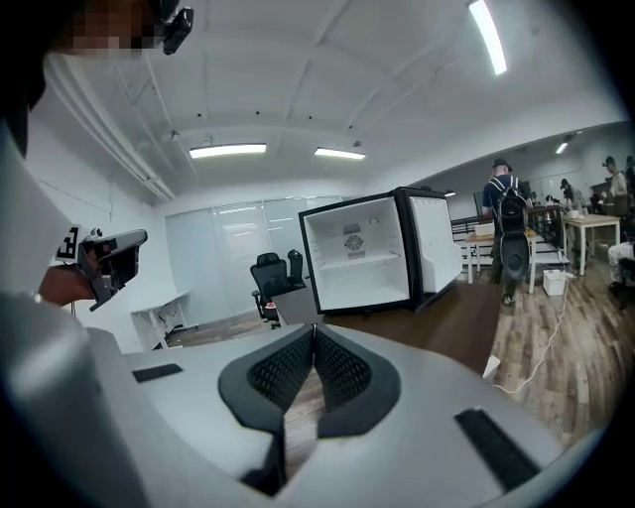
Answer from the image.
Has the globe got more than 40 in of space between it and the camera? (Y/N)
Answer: Not in this picture.
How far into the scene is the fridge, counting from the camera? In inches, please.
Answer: 25
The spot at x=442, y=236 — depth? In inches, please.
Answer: 23
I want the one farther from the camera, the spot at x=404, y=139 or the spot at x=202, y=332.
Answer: spot at x=404, y=139
